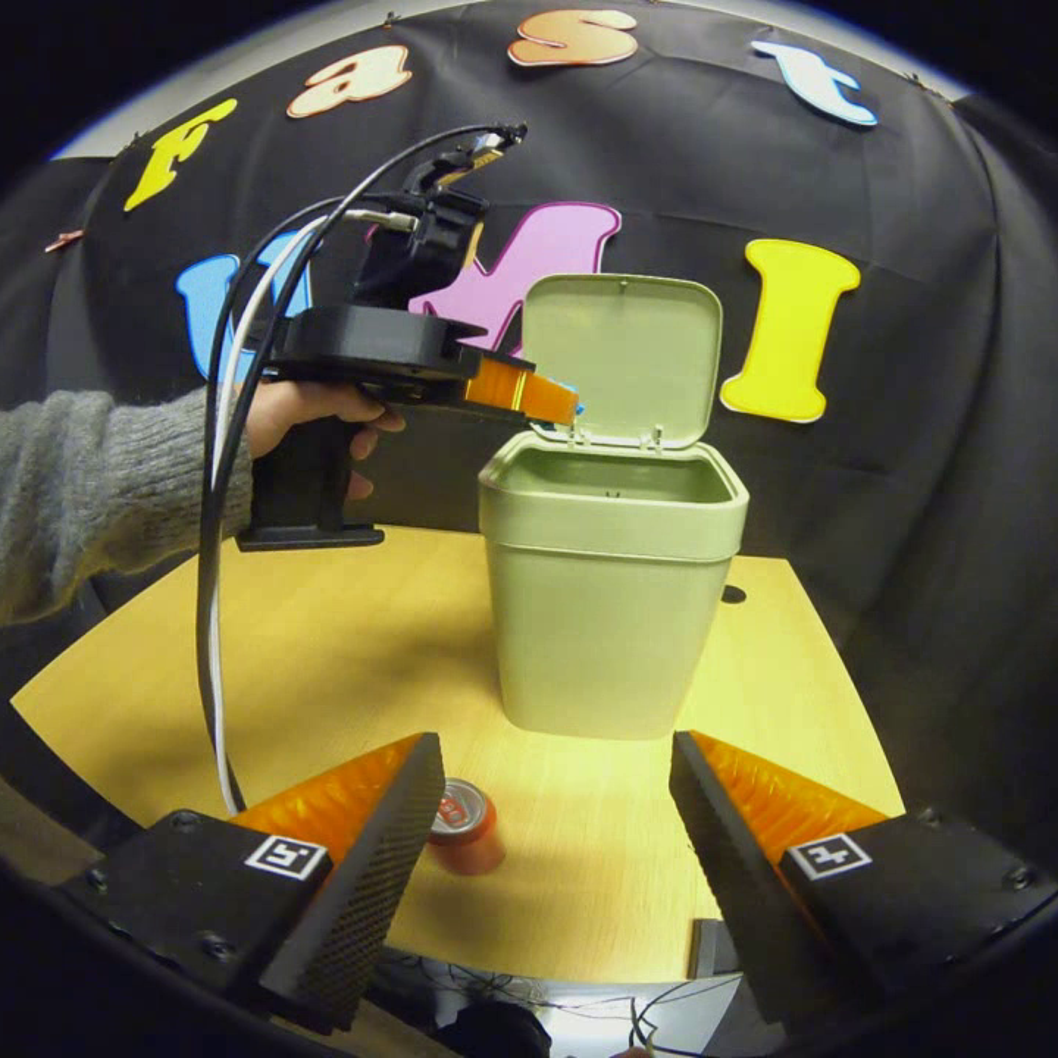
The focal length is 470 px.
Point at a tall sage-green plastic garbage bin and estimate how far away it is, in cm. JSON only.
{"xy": [650, 538], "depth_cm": 31.0}
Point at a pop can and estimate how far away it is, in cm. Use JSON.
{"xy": [468, 842], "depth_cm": 23.8}
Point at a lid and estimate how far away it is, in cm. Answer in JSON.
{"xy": [617, 328], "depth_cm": 41.1}
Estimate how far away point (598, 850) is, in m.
0.306
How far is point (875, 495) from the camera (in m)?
0.641
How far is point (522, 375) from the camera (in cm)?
19.8
